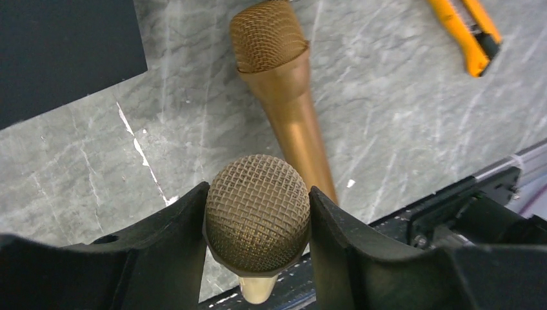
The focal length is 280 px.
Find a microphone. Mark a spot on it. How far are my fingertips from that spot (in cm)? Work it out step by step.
Where the fingertips would meet: pixel (261, 189), depth ≈ 14.9 cm
Microphone: pixel (257, 232), depth ≈ 11.0 cm
Ahead = object depth - fingertip depth = 11.0 - 14.9 = -3.9 cm
Right of the fingertips ≈ 0.0 cm
Down from the fingertips ≈ 1.2 cm
Total distance = √(ahead² + right² + down²) = √((-3.9)² + 0.0² + 1.2²) = 4.1 cm
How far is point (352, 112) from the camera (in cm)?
25.3
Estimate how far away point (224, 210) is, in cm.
11.3
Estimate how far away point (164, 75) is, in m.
0.183
